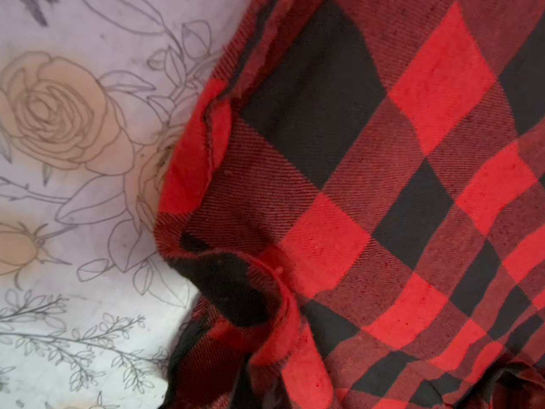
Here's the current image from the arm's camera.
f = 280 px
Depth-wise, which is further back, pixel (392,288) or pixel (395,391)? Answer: pixel (395,391)
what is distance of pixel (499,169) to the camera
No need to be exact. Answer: 14cm
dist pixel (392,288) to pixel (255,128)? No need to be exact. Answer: 10cm
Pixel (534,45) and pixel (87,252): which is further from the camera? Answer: pixel (534,45)
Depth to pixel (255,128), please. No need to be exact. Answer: 9cm
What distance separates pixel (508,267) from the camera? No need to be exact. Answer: 18cm
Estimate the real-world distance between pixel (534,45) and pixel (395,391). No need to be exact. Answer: 18cm
